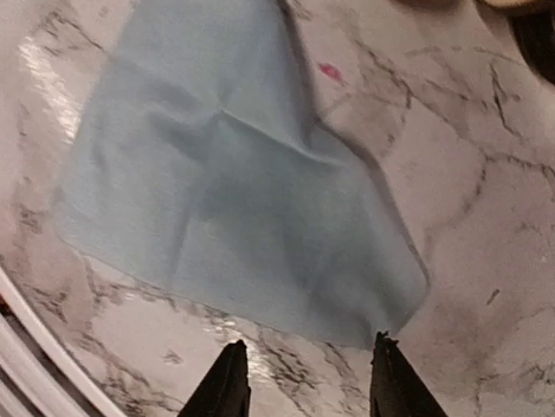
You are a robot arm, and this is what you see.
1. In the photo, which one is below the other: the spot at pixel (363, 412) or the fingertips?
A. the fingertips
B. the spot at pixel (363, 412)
B
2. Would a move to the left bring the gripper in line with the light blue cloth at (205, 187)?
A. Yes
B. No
A
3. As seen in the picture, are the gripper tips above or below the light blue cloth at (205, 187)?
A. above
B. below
B
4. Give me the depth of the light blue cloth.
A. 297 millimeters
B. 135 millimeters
B
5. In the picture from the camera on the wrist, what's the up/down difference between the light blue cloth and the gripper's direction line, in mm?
18 millimeters up
